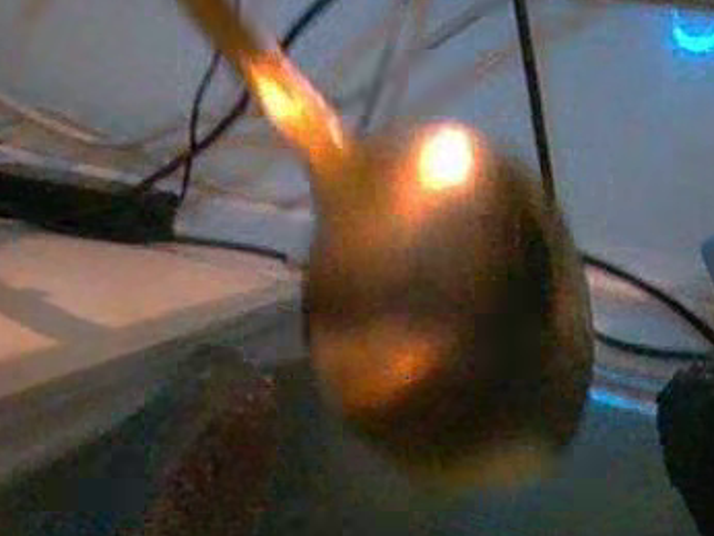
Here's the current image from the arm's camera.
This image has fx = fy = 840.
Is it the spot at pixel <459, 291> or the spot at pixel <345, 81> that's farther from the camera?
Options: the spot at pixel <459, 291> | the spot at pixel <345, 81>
the spot at pixel <345, 81>
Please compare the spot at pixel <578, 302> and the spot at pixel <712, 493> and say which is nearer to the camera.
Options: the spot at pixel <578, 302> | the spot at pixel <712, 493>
the spot at pixel <712, 493>
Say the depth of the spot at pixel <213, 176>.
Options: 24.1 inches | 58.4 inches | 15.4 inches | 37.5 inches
24.1 inches
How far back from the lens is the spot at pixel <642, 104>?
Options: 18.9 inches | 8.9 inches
18.9 inches
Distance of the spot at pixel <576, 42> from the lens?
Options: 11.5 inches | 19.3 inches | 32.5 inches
19.3 inches
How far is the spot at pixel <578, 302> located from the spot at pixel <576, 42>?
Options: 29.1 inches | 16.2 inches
16.2 inches
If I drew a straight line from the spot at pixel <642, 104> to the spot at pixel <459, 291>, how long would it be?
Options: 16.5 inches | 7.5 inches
16.5 inches
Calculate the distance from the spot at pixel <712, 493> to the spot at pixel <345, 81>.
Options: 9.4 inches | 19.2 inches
19.2 inches
